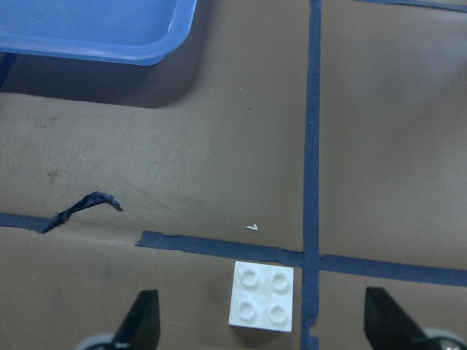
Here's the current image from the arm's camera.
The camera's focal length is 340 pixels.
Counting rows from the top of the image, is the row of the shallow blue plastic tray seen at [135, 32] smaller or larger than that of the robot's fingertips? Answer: Smaller.
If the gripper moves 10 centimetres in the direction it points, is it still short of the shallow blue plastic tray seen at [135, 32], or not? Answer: Yep.
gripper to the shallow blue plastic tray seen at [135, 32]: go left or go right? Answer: left
